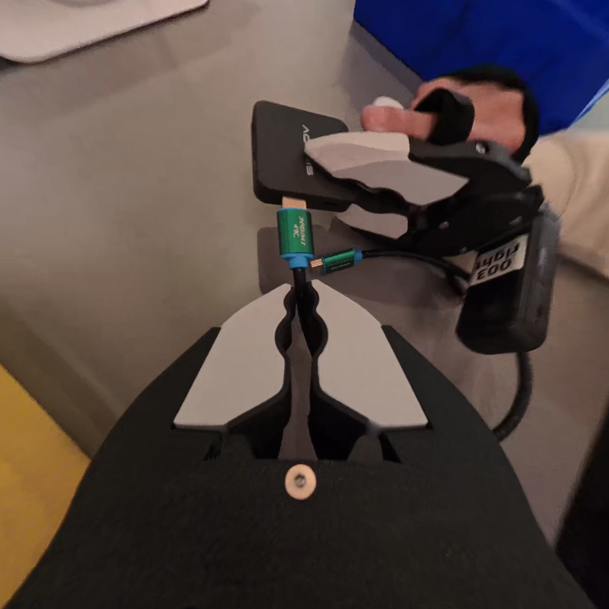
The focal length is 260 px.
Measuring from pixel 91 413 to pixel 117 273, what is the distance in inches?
3.83

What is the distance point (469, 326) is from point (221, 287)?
0.178 metres

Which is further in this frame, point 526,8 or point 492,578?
point 526,8

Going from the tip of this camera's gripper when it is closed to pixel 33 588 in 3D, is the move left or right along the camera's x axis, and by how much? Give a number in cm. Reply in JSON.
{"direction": "left", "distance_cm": 4.1}

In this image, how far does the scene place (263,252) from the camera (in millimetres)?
214

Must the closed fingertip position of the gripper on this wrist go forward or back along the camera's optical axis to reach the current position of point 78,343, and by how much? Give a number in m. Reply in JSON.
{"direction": "forward", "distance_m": 0.031}

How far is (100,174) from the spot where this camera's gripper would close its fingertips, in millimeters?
207

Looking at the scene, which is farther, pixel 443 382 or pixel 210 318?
pixel 210 318

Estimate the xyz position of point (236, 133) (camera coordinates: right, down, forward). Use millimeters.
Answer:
(-66, -165, 246)

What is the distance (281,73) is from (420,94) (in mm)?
177

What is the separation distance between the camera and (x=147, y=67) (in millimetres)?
252

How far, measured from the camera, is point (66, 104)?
0.226m

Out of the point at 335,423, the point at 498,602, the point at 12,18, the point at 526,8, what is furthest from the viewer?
the point at 12,18

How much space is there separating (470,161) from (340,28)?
329 mm

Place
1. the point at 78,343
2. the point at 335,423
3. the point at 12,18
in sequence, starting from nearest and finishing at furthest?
1. the point at 335,423
2. the point at 78,343
3. the point at 12,18

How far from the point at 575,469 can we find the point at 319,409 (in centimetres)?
26.0

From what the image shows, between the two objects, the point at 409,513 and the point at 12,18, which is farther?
the point at 12,18

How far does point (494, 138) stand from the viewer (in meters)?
0.152

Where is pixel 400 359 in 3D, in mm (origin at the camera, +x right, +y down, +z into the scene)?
(31, 17, 81)

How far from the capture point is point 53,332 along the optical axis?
17.4 cm

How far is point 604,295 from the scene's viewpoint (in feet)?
0.830

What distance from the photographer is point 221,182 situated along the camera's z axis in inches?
8.96

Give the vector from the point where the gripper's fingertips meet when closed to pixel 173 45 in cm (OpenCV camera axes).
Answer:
(-13.5, -26.0, 12.3)

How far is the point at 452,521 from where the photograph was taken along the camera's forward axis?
0.144ft

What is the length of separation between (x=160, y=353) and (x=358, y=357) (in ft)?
0.511

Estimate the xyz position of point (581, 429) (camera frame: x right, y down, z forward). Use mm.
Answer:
(225, 102, 207)

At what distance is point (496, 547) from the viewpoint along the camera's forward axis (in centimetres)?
4.1
